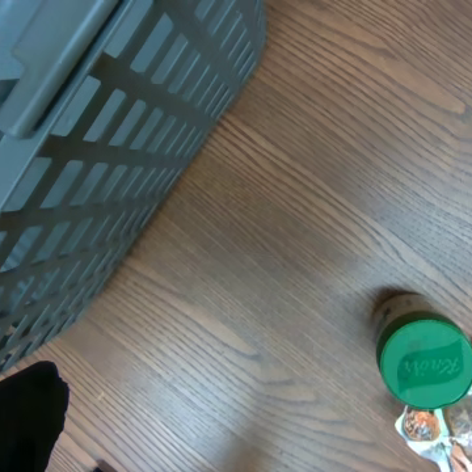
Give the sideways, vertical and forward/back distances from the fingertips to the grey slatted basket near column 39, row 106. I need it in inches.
Left: 3 inches, up: 2 inches, forward: 3 inches.

